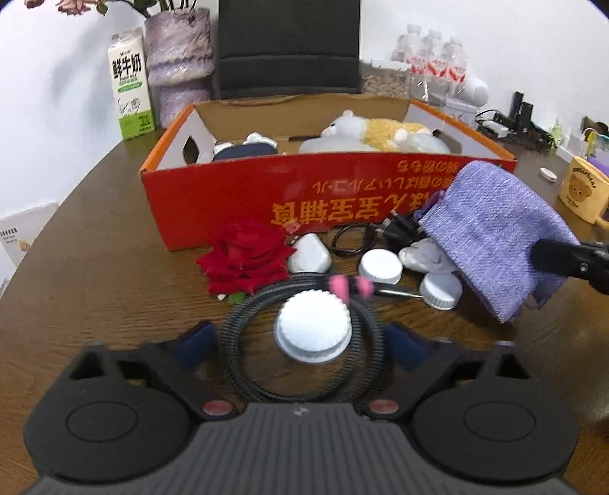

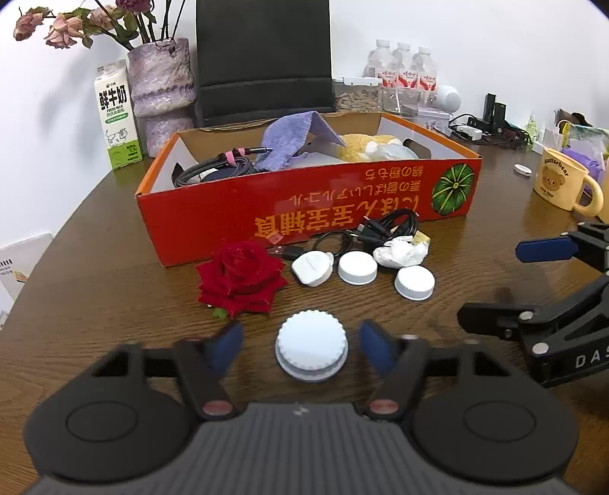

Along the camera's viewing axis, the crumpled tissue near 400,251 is 20 cm out.
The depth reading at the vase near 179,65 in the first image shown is 38 cm.
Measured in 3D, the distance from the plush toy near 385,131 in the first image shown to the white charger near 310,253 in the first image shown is 18 cm.
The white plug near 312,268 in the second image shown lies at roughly 21 cm from the camera.
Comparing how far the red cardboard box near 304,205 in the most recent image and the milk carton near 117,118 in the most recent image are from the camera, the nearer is the red cardboard box.
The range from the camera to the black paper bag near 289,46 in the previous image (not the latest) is 41 cm.
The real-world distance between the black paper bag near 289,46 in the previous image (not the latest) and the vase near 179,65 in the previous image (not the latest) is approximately 20 cm.
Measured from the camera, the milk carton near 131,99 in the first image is 42 cm away.
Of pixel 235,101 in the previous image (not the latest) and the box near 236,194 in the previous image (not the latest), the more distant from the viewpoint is pixel 235,101 in the previous image (not the latest).
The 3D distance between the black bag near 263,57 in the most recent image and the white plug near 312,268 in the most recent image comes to 45 cm.
